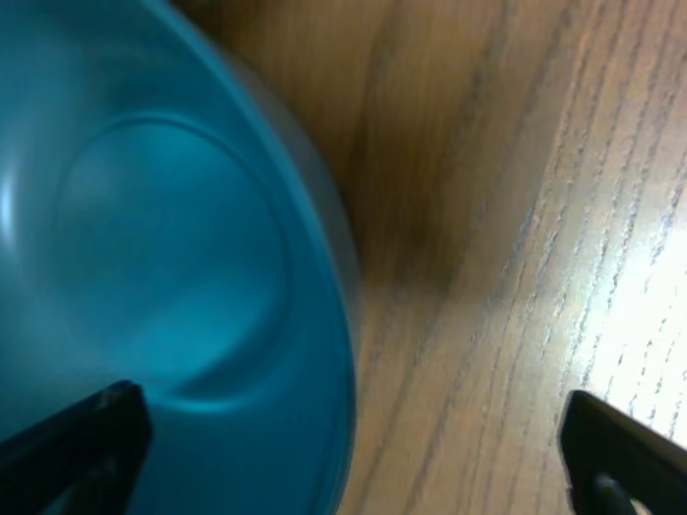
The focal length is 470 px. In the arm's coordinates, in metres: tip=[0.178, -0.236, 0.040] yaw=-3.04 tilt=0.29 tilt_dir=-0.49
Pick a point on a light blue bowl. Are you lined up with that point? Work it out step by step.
Light blue bowl: at (125, 242)
Where the gripper would land: (390, 323)
Error right in the image ≈ -0.086 m
Error up in the image ≈ 0.023 m
Image right, in the arm's axes = (cos(yaw), sin(yaw)) = (cos(-3.04), sin(-3.04)) = (-0.995, -0.101)
Image up, in the arm's axes = (-sin(yaw), cos(yaw)) = (0.101, -0.995)
Move = error right × image right + error up × image up = -0.086 × (-0.995, -0.101) + 0.023 × (0.101, -0.995) = (0.088, -0.014) m
Target = tip + move = (0.178, -0.236) + (0.088, -0.014) = (0.266, -0.250) m
Length of the move = √(0.088² + (-0.014)²) = 0.089 m
Lined up (within 0.02 m)? 0.089 ≥ 0.02, so no
